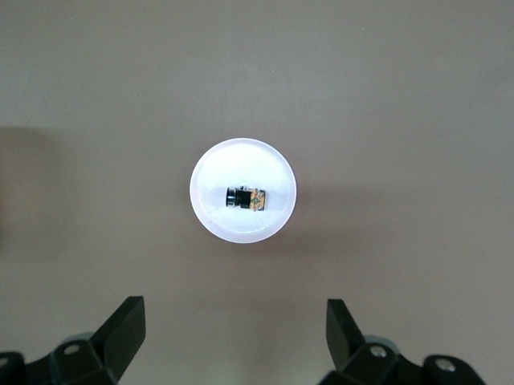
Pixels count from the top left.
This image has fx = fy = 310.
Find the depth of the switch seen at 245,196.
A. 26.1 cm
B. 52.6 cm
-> B. 52.6 cm
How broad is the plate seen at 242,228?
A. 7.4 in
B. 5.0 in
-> A. 7.4 in
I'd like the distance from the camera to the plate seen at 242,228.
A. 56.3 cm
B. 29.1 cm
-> A. 56.3 cm
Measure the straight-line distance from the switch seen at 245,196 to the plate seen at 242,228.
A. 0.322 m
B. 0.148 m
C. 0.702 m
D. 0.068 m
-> D. 0.068 m
